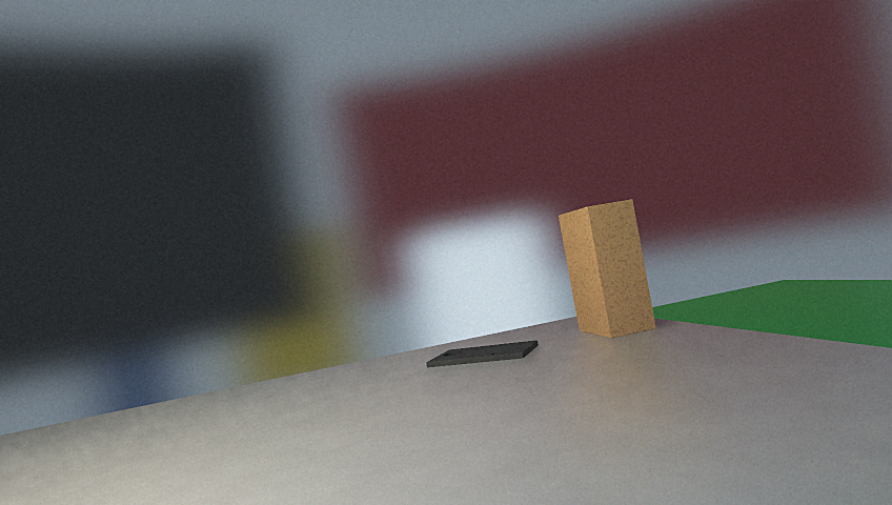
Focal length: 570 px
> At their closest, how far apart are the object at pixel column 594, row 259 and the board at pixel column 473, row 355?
11 centimetres
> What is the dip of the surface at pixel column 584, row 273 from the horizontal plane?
90°
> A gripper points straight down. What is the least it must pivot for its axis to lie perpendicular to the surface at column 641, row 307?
90°
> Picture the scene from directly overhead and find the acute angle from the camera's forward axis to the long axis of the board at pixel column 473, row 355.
67°
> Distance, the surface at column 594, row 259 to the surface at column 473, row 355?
27 centimetres
